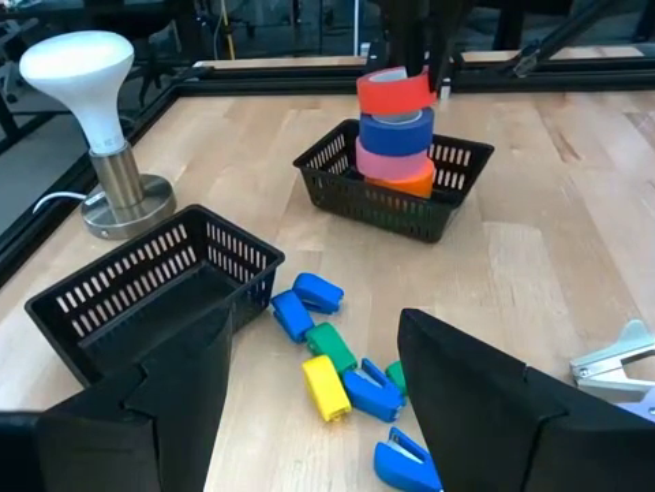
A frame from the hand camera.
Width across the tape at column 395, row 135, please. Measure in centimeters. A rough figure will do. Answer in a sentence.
The breadth of the tape at column 395, row 135 is about 3 cm.
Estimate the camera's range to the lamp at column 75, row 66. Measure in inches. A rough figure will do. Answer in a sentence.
From the lens, the lamp at column 75, row 66 is about 14 in away.
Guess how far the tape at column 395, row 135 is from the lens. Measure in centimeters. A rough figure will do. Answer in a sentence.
The tape at column 395, row 135 sits 36 cm from the camera.
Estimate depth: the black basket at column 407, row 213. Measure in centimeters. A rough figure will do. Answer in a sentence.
Measured from the camera, the black basket at column 407, row 213 is 38 cm away.
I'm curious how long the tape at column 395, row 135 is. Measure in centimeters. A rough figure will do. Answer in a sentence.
The true length of the tape at column 395, row 135, not its pixel size, is 6 cm.
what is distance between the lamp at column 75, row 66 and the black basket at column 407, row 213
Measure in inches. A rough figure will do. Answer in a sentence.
The distance of the lamp at column 75, row 66 from the black basket at column 407, row 213 is about 12 in.
